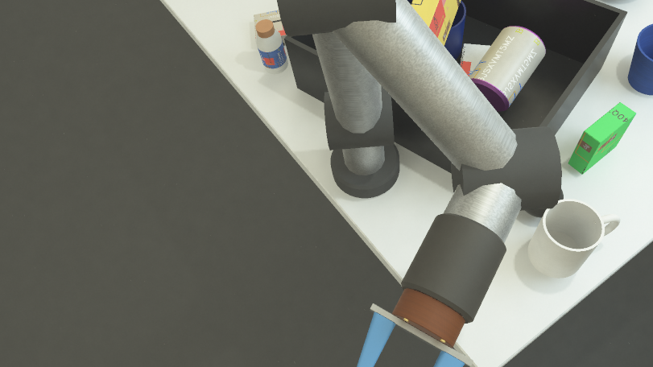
The can seen at (508, 65) sits 772 mm from the camera.
The bottle seen at (270, 47) is at a depth of 900 mm.
The spot at (66, 93) and the box seen at (601, 138) differ in depth, and the closer of them is the box seen at (601, 138).
In terms of distance to the camera, between the spot at (310, 281) and the spot at (561, 220) the larger belongs to the spot at (310, 281).
Between the spot at (625, 31) and the spot at (645, 61), the one that lies farther from the camera is the spot at (625, 31).
Comparing how far the spot at (511, 341) and the spot at (293, 52) are from the camera, the farther is the spot at (293, 52).
